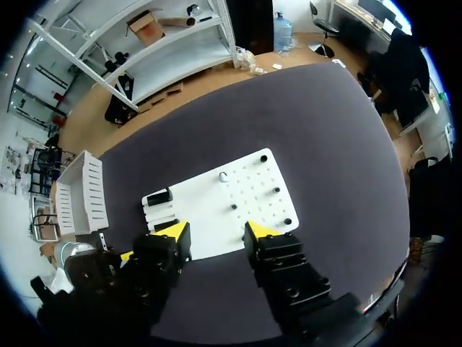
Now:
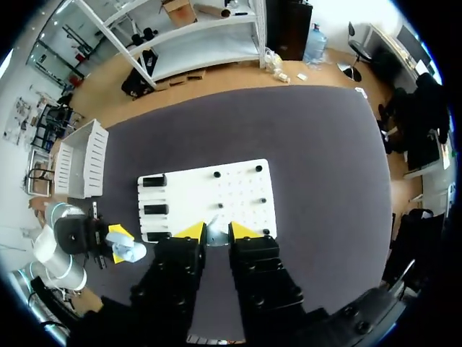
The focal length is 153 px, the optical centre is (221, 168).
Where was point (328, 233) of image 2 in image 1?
[347, 206]
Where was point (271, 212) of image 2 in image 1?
[287, 199]
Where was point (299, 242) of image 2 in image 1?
[323, 222]
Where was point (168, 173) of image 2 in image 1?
[172, 187]
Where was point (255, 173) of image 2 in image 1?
[261, 164]
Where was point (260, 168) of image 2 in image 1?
[265, 157]
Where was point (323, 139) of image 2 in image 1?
[317, 116]
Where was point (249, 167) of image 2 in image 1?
[253, 159]
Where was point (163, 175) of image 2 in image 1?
[167, 189]
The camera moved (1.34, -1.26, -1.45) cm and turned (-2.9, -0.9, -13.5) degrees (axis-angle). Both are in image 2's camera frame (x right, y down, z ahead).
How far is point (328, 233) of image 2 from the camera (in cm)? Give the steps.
In image 1: (347, 206)
Lens distortion: too large to triangulate
Depth by eye ≈ 24.1 cm
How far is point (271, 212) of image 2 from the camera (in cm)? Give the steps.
In image 1: (287, 199)
Lens distortion: too large to triangulate
Depth by eye ≈ 26.9 cm
